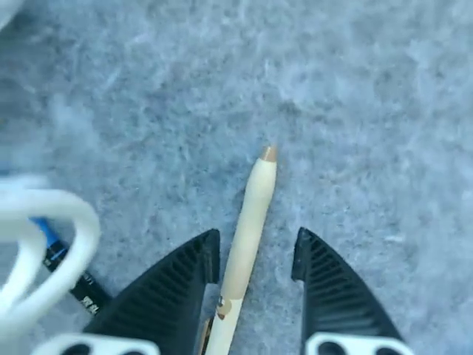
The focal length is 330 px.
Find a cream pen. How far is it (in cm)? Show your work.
Pixel: (255, 195)
Edge pixels: (230, 247), (255, 254)
Span in the image = √((255 - 230)² + (254 - 247)²) = 26 px
Physical span ≈ 1.1 cm
Distance from the camera = focal length × physical span / span in the image = 330 × 1.1 / 26 = 14.0 cm
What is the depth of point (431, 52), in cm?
11.7
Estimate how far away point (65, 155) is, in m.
0.14
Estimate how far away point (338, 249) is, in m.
0.14
